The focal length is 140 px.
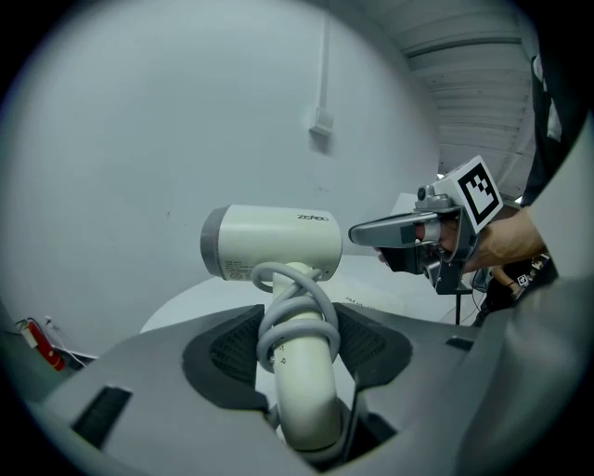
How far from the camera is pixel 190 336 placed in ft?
0.137

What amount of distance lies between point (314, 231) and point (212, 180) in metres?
0.426

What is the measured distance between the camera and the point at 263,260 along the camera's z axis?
0.104m

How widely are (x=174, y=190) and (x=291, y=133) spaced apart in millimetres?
435

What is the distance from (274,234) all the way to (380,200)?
2.985ft

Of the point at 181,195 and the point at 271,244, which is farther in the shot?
the point at 181,195

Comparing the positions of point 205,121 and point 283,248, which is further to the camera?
point 205,121

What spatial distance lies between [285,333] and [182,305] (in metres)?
0.407

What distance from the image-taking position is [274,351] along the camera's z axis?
6.8cm

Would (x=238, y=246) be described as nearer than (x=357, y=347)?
No

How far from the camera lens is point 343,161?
0.578 metres

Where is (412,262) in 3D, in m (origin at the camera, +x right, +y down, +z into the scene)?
(0.165, 0.036, 0.167)

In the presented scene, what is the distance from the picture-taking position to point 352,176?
2.057ft

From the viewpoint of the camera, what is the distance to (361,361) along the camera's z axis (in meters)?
0.056

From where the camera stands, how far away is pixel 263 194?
0.474 meters

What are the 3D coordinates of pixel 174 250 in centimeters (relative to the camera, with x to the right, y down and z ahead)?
(-41.7, 4.5, 38.2)

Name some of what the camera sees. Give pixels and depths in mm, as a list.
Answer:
- barrel (275, 244): 104 mm
- handle (299, 350): 62 mm

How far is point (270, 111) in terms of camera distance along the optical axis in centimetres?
37.6
